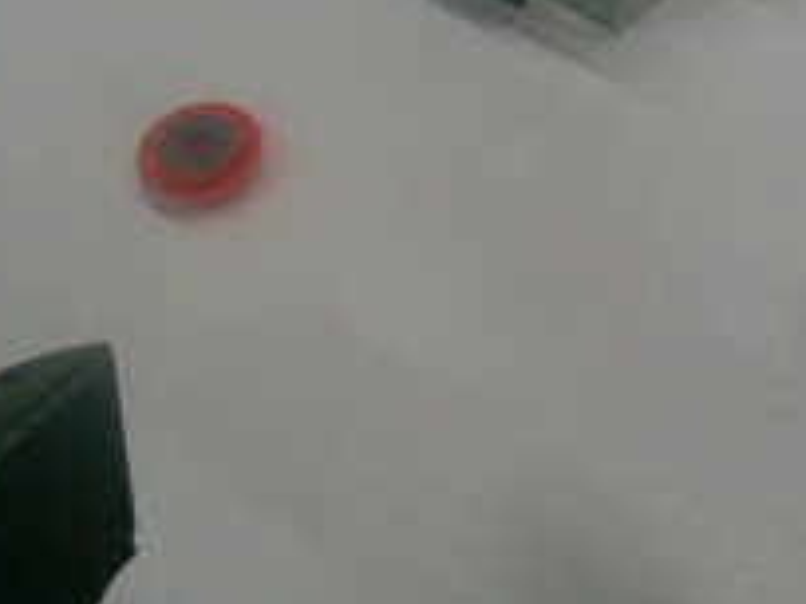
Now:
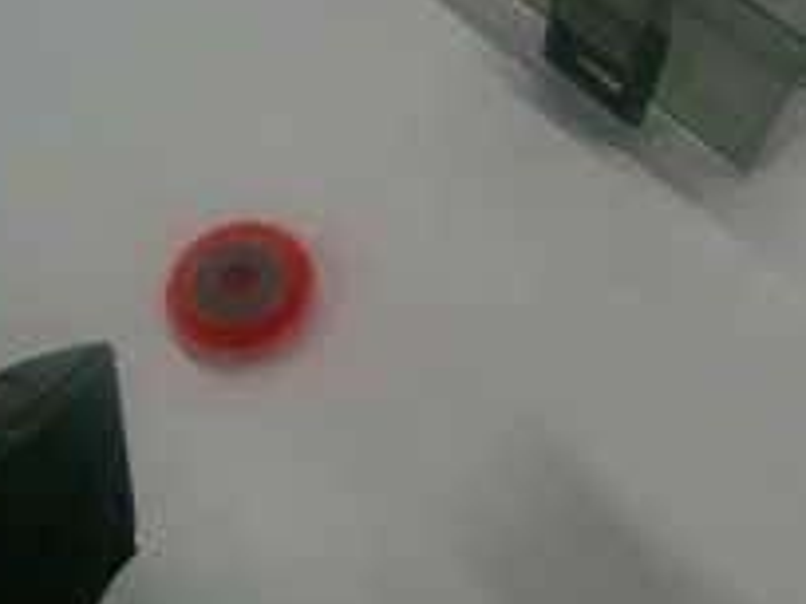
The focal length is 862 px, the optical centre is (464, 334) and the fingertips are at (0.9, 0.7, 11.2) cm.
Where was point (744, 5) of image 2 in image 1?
out of view
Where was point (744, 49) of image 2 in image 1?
out of view
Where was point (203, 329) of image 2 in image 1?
[168, 183]
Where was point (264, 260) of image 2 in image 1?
[218, 129]
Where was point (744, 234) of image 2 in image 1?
[617, 80]
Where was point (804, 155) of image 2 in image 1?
[662, 17]
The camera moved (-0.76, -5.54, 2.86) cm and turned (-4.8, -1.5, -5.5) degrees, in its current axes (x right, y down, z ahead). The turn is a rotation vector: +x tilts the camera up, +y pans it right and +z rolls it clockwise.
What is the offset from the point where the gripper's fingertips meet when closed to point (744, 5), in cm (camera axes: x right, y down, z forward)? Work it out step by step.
Same point in image 1: out of view, so can't triangulate
Estimated depth ~ 14.6 cm
Right of the camera = (x - centre x) * depth / focal length = (744 - 464) * 14.6 / 862 = 4.7 cm
Down from the camera = (y - centre y) * depth / focal length = (5 - 334) * 14.6 / 862 = -5.6 cm
Offset = (right, down, depth) - fingertips = (4.7, -5.6, 14.6) - (0.9, 0.7, 11.2) = (3.8, -6.3, 3.4) cm
Between the fingers? no
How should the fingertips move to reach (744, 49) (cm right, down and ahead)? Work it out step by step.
Same point in image 1: out of view, so can't triangulate
Estimated depth ~ 15.2 cm
Right of the camera = (x - centre x) * depth / focal length = (744 - 464) * 15.2 / 862 = 4.9 cm
Down from the camera = (y - centre y) * depth / focal length = (49 - 334) * 15.2 / 862 = -5.0 cm
Offset = (right, down, depth) - fingertips = (4.9, -5.0, 15.2) - (0.9, 0.7, 11.2) = (4.0, -5.7, 4.0) cm
Between the fingers? no
